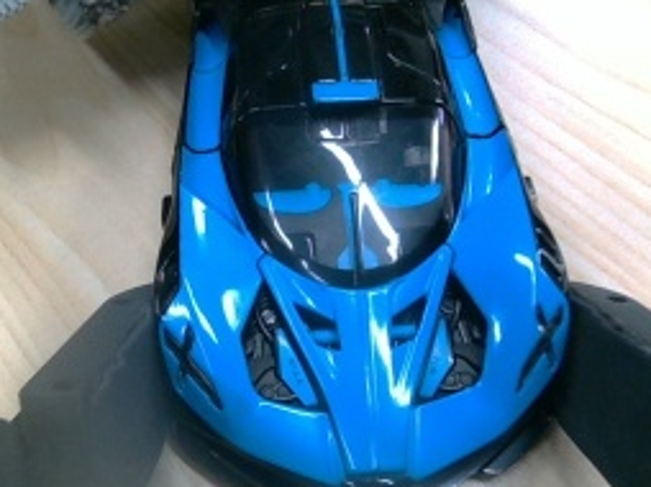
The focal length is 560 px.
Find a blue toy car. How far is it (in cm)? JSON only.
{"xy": [362, 306], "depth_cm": 7.8}
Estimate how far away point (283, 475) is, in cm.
8.5
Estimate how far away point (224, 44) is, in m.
0.100
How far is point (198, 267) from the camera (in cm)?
8.1
